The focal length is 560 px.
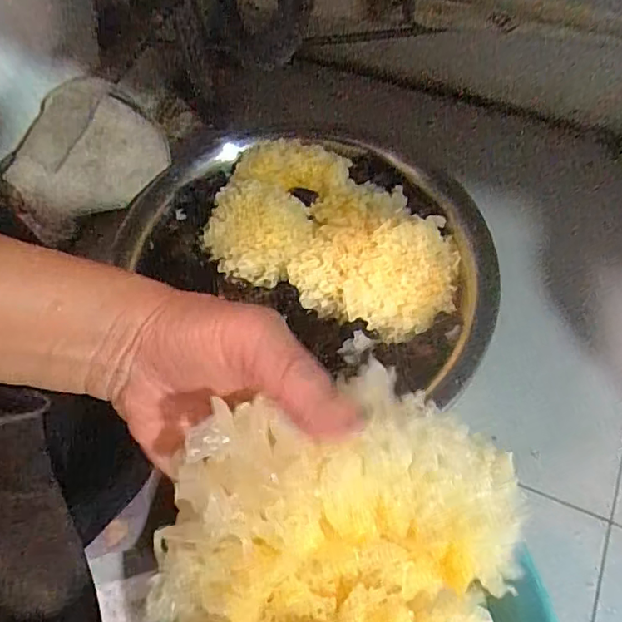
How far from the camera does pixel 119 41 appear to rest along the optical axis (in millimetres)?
467

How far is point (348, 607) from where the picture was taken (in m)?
0.207

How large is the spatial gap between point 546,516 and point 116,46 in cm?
65.3

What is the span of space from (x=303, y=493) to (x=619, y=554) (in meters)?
0.577

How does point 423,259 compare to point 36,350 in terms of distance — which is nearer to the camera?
point 36,350

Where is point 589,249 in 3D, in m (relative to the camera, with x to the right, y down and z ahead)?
(0.384, -0.084, 0.765)

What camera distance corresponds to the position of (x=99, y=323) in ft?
0.792

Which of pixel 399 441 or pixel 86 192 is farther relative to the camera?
pixel 86 192

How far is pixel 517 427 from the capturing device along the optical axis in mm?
661

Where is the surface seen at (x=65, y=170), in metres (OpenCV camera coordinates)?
(-0.270, -0.154, 0.611)

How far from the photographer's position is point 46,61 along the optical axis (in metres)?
0.533

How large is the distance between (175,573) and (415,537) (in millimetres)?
96

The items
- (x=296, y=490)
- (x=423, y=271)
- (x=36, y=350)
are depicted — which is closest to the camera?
(x=296, y=490)

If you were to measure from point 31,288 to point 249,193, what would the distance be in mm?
417

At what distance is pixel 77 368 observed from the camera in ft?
0.795

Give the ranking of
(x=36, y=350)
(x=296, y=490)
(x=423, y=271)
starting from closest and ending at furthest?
(x=296, y=490) → (x=36, y=350) → (x=423, y=271)

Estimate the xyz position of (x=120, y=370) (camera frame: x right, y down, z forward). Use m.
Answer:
(-0.082, 0.026, 0.241)

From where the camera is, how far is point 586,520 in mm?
631

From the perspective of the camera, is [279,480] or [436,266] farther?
[436,266]

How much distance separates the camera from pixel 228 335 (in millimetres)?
215

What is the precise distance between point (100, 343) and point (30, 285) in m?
0.041

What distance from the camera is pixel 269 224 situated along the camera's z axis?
64.2 centimetres

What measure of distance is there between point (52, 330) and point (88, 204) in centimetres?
45.5
